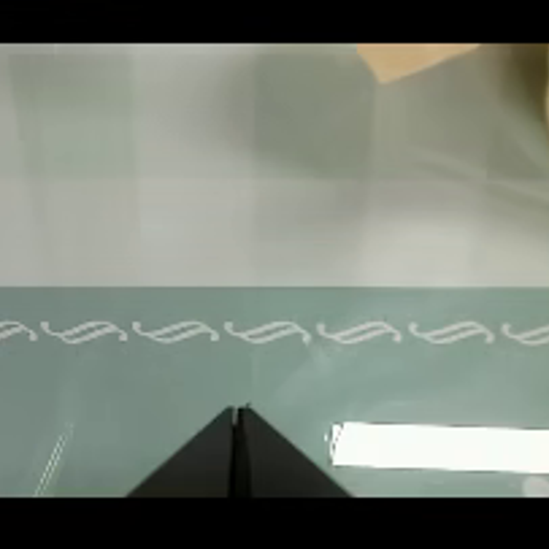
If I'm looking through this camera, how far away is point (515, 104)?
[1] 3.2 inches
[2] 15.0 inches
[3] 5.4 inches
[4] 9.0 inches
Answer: 4
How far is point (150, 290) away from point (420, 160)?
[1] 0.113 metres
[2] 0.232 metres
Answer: 1
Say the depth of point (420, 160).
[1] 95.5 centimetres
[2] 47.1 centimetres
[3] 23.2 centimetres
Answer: 3
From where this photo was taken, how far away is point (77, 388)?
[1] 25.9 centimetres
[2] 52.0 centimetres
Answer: 1
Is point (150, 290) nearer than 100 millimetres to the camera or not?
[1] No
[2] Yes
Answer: 1
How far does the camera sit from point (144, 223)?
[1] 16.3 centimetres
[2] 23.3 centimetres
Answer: 2
